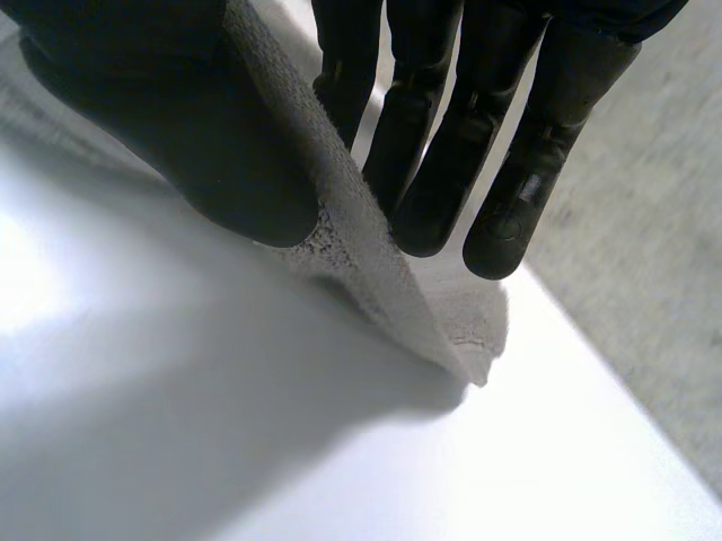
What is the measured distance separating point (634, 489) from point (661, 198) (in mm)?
304

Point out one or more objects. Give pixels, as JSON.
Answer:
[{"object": "cloth", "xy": [371, 271]}]

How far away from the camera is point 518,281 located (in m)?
0.495

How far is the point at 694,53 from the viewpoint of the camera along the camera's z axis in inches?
17.87

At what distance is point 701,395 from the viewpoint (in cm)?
47.1

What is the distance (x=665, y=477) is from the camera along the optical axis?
40.9 centimetres

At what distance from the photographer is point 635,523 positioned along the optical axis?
317mm

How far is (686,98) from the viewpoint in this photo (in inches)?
18.10

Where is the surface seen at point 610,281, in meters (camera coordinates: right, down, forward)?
(0.294, 0.017, 0.512)

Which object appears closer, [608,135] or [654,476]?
[654,476]

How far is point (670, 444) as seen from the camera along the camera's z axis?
1.601 feet

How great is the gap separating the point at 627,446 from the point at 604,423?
0.098 feet

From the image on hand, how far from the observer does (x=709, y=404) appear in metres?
0.467

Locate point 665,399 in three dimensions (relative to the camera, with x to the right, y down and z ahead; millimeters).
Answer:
(343, 148, 490)

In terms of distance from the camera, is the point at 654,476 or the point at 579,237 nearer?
the point at 654,476

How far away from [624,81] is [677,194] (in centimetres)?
13.8

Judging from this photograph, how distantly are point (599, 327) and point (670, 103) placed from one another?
0.841 ft
